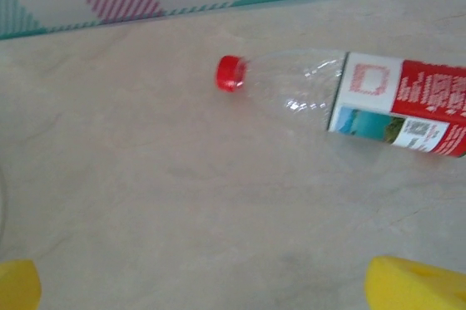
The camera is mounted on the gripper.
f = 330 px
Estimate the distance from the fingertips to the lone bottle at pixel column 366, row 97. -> Estimated at 0.192 metres.
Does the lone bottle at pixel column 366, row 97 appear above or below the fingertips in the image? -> In the image, the lone bottle at pixel column 366, row 97 is above the fingertips.
